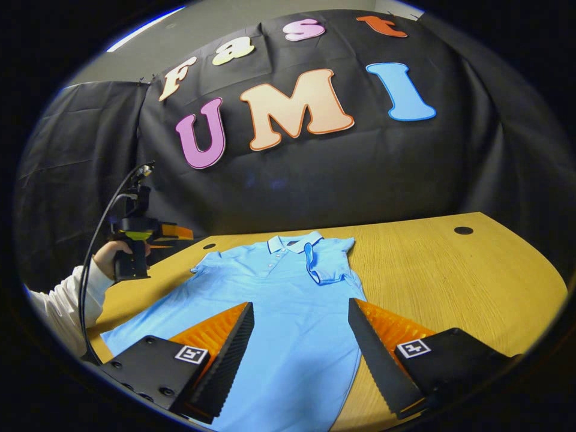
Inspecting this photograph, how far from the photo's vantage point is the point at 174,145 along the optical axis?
0.715 metres

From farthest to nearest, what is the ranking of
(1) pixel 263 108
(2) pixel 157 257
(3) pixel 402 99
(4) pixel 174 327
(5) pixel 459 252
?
1. (2) pixel 157 257
2. (1) pixel 263 108
3. (3) pixel 402 99
4. (5) pixel 459 252
5. (4) pixel 174 327

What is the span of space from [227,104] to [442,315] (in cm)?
88.1

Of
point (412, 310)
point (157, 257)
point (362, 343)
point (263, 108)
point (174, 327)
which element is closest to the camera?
point (362, 343)

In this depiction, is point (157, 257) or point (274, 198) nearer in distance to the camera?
point (274, 198)

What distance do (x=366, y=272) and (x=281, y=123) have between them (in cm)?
55.4

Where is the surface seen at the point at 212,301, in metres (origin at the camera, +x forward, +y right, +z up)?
(0.308, -0.145, -0.180)

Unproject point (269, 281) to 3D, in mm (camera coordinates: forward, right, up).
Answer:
(360, -39, -146)

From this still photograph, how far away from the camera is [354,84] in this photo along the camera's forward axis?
0.450 meters

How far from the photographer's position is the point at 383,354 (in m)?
0.060

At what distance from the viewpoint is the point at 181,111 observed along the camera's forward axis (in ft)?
2.151

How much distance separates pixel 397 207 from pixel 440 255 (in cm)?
28.1

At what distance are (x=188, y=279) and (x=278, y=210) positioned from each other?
400mm

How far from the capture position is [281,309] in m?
0.267

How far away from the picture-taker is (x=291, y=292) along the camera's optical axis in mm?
308

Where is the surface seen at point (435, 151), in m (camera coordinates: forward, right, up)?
(0.429, 0.446, 0.231)

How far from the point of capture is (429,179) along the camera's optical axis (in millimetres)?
469

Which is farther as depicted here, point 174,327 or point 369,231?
point 369,231

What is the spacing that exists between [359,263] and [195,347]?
1.139 feet

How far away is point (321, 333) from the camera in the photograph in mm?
199

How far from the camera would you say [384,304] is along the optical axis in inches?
8.66

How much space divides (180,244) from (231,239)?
1.205ft
